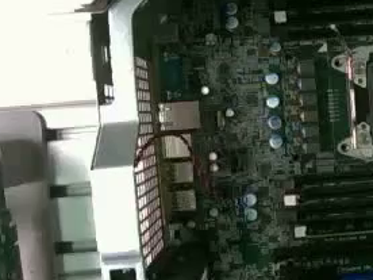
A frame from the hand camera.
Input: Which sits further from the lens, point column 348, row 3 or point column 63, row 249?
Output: Point column 63, row 249
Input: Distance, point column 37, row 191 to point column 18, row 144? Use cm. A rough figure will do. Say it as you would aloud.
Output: Four centimetres
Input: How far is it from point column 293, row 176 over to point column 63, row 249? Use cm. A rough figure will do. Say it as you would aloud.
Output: Seventeen centimetres
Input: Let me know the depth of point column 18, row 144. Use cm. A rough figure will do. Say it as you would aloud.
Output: Thirty-eight centimetres
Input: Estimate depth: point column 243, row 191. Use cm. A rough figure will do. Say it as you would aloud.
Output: Thirty-five centimetres
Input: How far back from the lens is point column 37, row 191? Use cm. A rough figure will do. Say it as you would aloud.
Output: Thirty-nine centimetres
